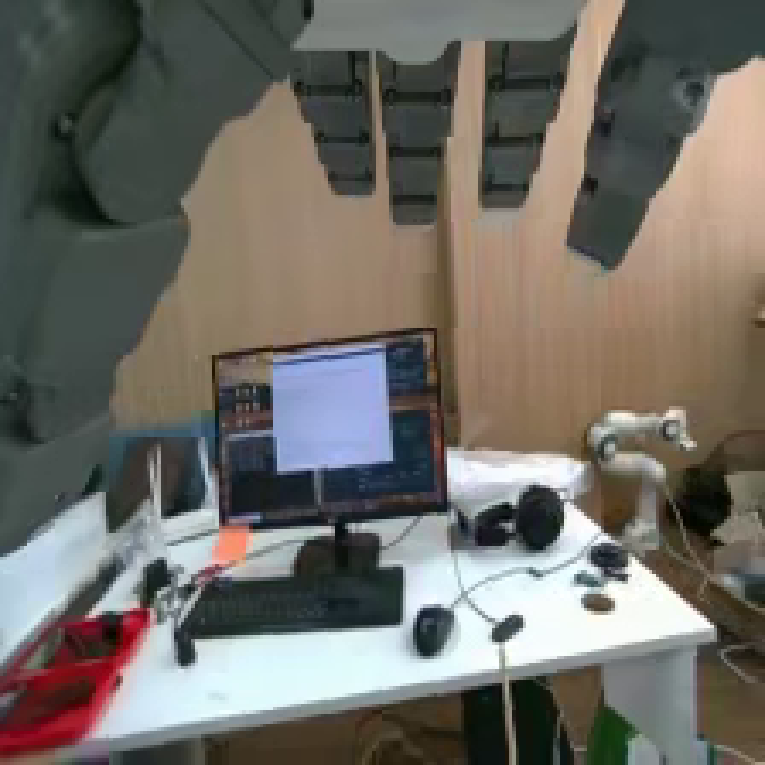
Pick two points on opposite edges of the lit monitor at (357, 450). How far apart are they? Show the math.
Physical span ≈ 52.6 cm
Edges: (219, 460), (441, 445)
Apparent span = √((441 − 219)² + (460 − 445)²) = 223 px
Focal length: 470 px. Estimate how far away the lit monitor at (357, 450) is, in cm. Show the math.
Depth = focal length × physical span / apparent span = 470 × 52.6 / 223 = 110.9 cm
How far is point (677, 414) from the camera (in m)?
2.559
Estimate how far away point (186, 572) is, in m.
1.140
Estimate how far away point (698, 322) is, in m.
2.758
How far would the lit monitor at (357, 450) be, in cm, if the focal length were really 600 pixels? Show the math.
Depth = focal length × physical span / apparent span = 600 × 52.6 / 223 = 141.5 cm
